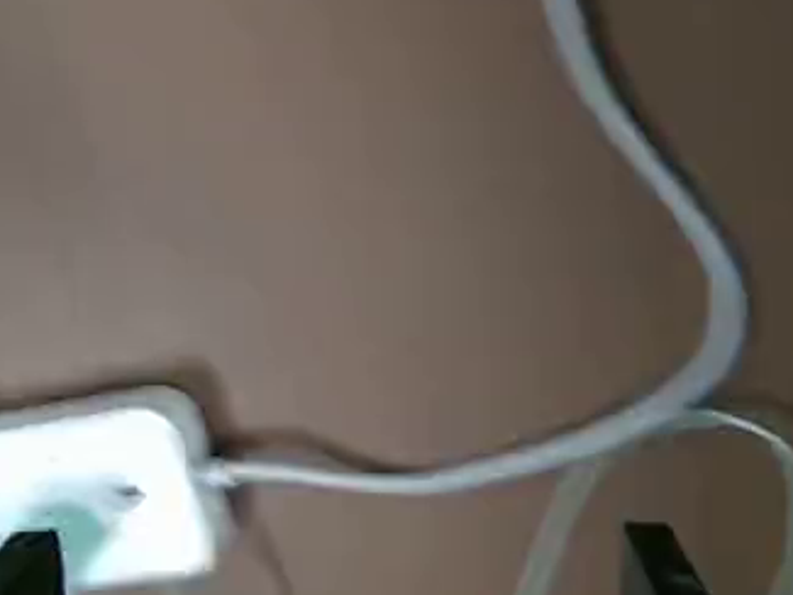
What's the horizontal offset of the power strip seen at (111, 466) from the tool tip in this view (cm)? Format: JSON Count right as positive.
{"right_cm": -13.1}
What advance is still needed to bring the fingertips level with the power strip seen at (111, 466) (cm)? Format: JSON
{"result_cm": 28.0}
